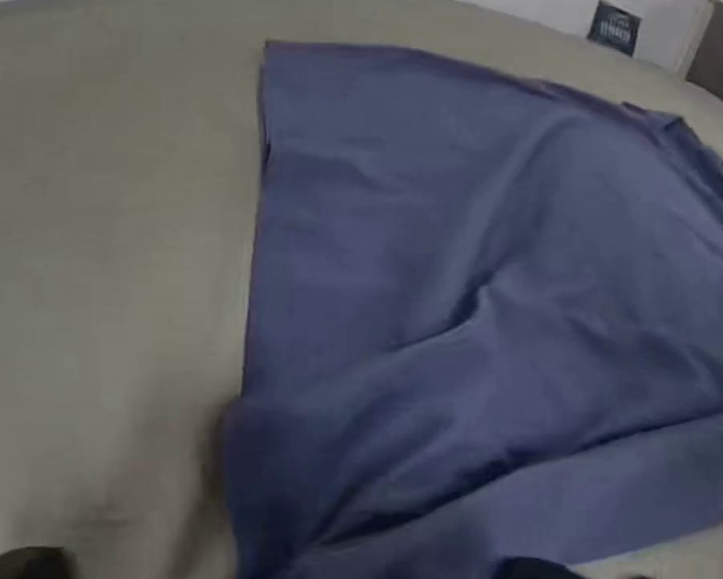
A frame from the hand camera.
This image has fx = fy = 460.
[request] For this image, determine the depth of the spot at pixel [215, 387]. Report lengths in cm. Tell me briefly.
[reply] It's about 17.4 centimeters away.
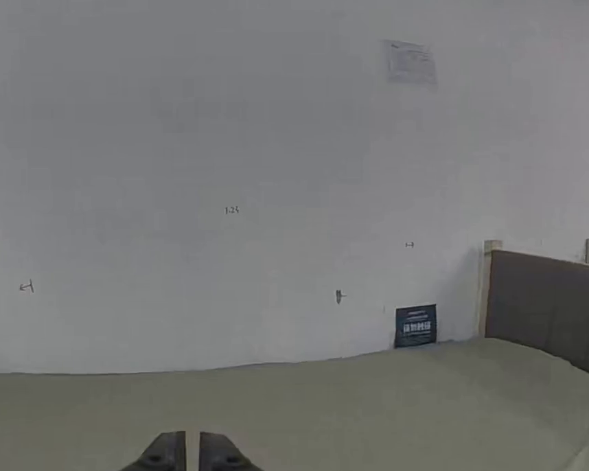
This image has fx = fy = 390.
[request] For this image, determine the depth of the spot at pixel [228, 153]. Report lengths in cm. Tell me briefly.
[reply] It's about 114.6 centimeters away.
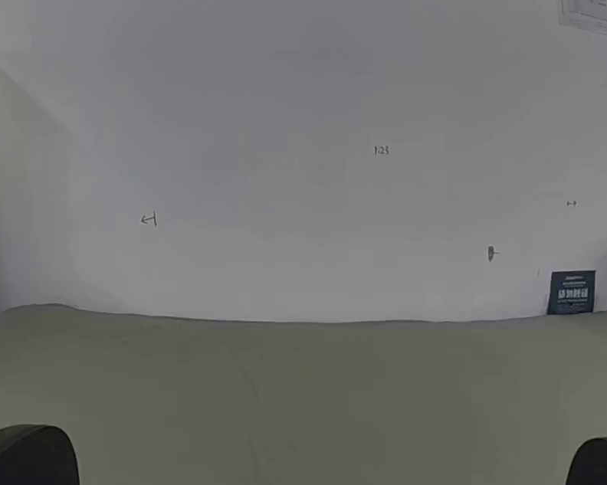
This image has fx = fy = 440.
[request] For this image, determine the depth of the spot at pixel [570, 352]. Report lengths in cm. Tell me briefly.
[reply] It's about 90.4 centimeters away.
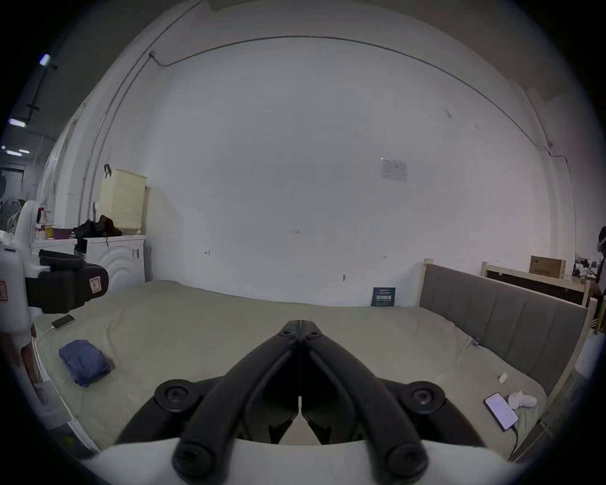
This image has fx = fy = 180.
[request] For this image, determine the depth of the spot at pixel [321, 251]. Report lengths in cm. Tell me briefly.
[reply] It's about 118.1 centimeters away.
